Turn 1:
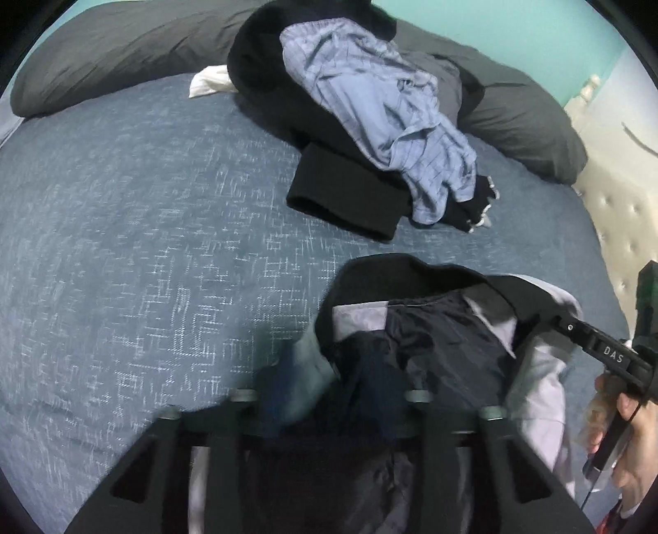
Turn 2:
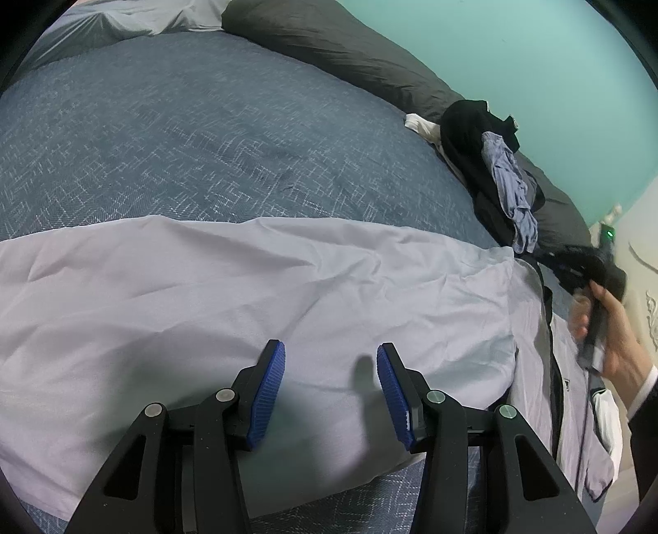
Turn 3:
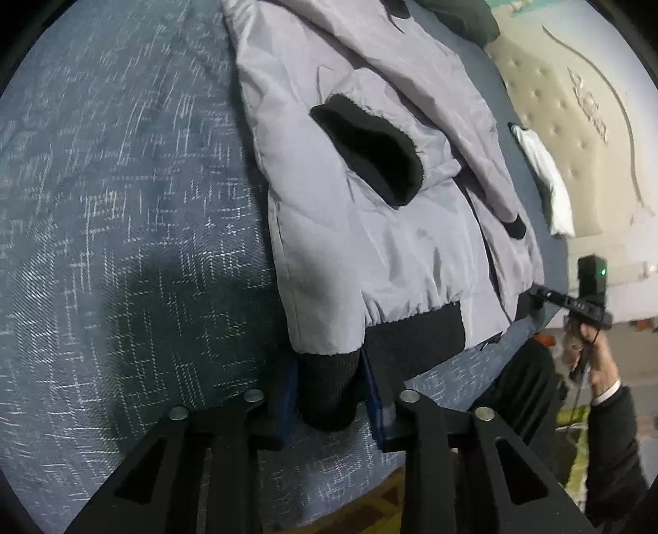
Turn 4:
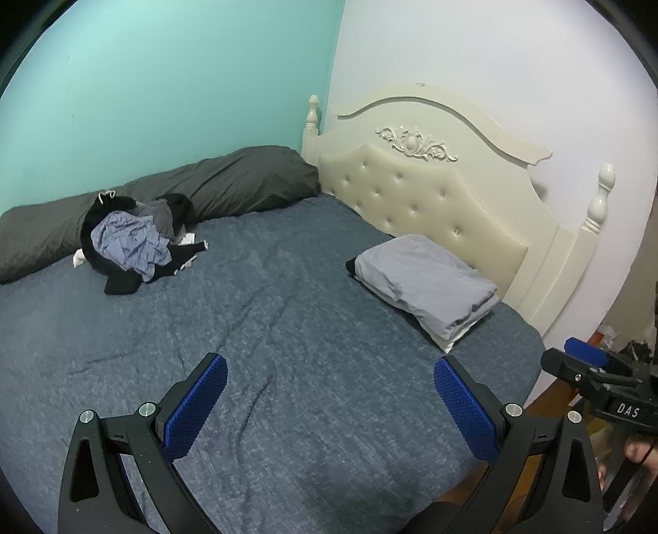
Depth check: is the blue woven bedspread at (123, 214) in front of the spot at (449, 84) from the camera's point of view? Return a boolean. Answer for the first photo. True
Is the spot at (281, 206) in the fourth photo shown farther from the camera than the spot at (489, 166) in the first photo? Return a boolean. True
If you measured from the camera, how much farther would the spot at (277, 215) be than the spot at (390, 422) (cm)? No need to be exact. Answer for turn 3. Around 4 centimeters.
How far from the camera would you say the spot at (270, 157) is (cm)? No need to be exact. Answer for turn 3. Around 11 centimeters.
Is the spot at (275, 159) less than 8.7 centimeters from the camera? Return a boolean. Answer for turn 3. False
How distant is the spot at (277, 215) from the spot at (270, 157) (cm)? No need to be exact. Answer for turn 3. Around 3 centimeters.
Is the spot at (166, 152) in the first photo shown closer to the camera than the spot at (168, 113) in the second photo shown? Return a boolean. False
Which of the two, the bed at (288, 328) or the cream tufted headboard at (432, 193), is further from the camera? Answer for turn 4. The cream tufted headboard.
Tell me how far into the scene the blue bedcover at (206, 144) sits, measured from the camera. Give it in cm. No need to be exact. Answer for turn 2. Around 16 centimeters.
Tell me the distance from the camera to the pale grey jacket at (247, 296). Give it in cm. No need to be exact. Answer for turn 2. Around 11 centimeters.
